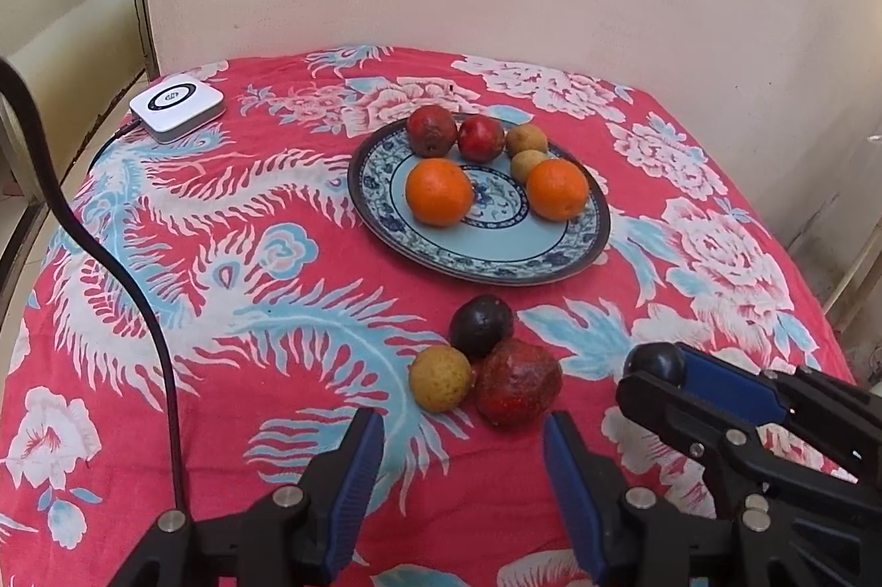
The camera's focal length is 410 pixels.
<question>If depth is the z coordinate along the optical axis, pointing away from the lens, is the depth of the small yellow fruit @ x=438, y=374 lower than that of the red fruit @ x=483, y=138?</question>
<answer>yes</answer>
<question>Were the two exactly the same model, which would appear tinier in this gripper's view, the small yellow fruit @ x=438, y=374 or the tan fruit @ x=523, y=161?</question>
<answer>the tan fruit</answer>
<question>If detections are sorted by top-left-origin y in descending order, which comes first, the tan fruit @ x=523, y=161 or the small yellow fruit @ x=438, y=374?</question>
<answer>the small yellow fruit</answer>
